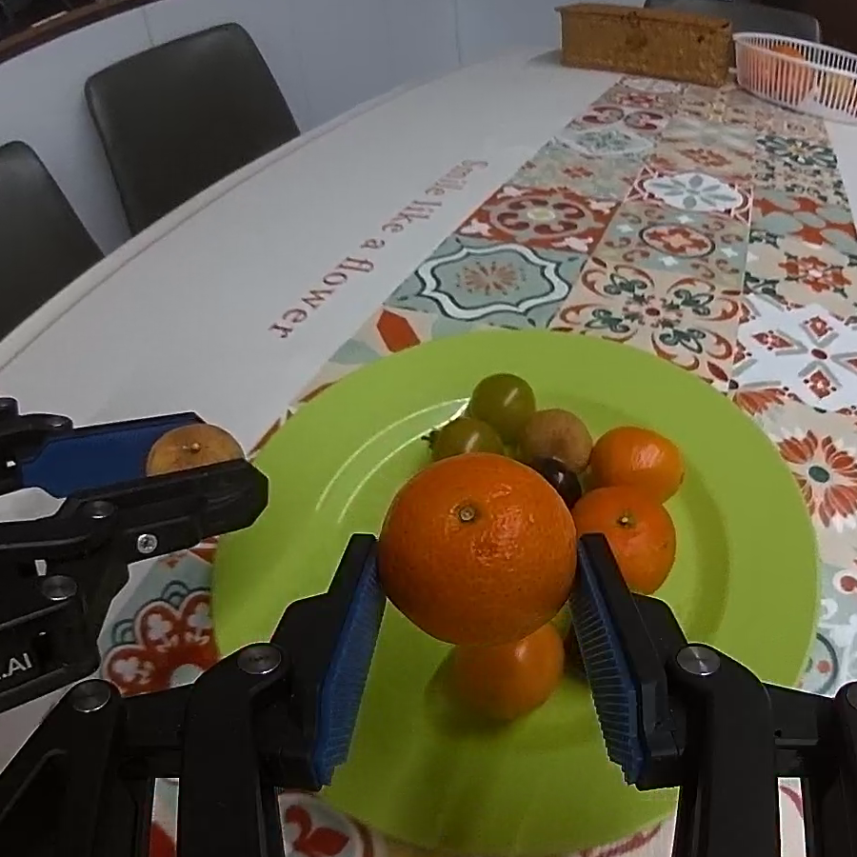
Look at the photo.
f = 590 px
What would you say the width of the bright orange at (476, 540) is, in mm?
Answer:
37 millimetres.
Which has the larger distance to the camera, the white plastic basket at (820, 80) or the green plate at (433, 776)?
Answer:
The white plastic basket.
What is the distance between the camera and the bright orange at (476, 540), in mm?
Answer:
102 millimetres.
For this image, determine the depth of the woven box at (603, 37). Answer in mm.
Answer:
745 millimetres.
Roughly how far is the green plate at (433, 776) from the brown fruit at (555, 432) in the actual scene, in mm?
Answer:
129 millimetres.
